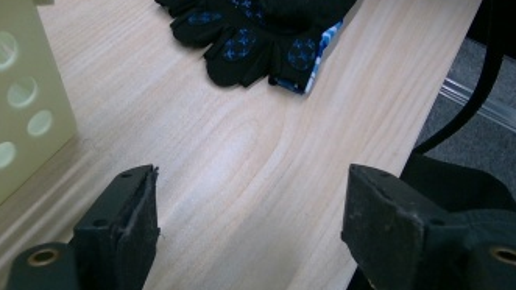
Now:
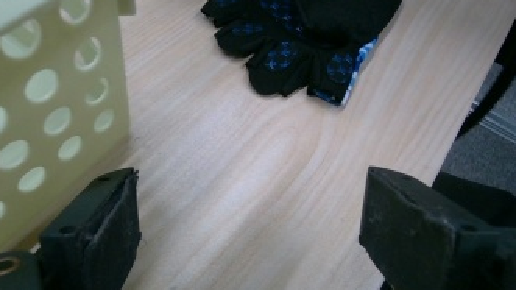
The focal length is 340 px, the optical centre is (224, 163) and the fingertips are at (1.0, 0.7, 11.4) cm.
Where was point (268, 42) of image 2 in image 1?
[226, 31]
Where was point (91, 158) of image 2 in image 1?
[31, 165]
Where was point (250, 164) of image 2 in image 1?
[208, 161]
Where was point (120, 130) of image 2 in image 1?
[64, 132]
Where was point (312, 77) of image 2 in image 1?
[273, 65]
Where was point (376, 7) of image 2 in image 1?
out of view
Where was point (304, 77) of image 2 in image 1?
[265, 66]
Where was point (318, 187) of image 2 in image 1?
[282, 182]
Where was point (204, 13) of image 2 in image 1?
[159, 2]
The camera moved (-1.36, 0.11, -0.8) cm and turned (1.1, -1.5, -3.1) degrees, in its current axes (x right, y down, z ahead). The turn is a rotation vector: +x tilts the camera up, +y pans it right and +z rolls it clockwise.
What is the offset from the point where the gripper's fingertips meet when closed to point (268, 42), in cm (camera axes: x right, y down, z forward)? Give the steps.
Same point in image 1: (226, 31)
Lens distortion: small
With the camera's turn undone = (226, 31) rotated by (-1.1, 1.5, 3.1) degrees = (242, 39)
Disparity in x = 242 - 268 = -26 px
Pixels from centre = 242 - 224 = 18 px
Depth = (focal length * move right - pixels from centre * move ahead) / disparity = (340 * (-1.36) - 18 * (-0.8)) / (-26) = (-462.4 - (-14.4)) / (-26) = -448 / (-26) = 17.2 cm
Right of the camera = (x - centre x) * depth / focal length = (268 - 224) * 17.2 / 340 = 2.2 cm
Down from the camera = (y - centre y) * depth / focal length = (42 - 163) * 17.2 / 340 = -6.1 cm
From the fingertips = (right, down, depth) - fingertips = (2.2, -6.1, 17.2) - (1.0, 0.7, 11.4) = (1.2, -6.8, 5.8) cm
Between the fingers? no
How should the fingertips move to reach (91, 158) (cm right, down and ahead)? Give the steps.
Same point in image 1: (31, 165)
Lens distortion: small
With the camera's turn undone = (31, 165) rotated by (-1.1, 1.5, 3.1) degrees = (43, 161)
Disparity in x = 43 - 91 = -48 px
Pixels from centre = 43 - 224 = -181 px
Depth = (focal length * move right - pixels from centre * move ahead) / disparity = (340 * (-1.36) - (-181) * (-0.8)) / (-48) = (-462.4 - 144.8) / (-48) = -607.2 / (-48) = 12.7 cm
Right of the camera = (x - centre x) * depth / focal length = (91 - 224) * 12.7 / 340 = -5.0 cm
Down from the camera = (y - centre y) * depth / focal length = (158 - 163) * 12.7 / 340 = -0.2 cm
From the fingertips = (right, down, depth) - fingertips = (-5.0, -0.2, 12.7) - (1.0, 0.7, 11.4) = (-6.0, -0.9, 1.3) cm
Between the fingers? no
